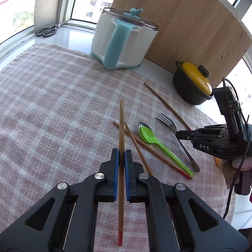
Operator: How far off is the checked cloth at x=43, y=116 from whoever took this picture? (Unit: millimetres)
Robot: 180
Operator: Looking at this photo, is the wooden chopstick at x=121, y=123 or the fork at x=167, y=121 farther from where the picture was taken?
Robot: fork
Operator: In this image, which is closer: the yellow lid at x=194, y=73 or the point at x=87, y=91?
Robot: point at x=87, y=91
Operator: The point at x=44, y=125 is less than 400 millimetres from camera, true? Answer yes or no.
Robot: Yes
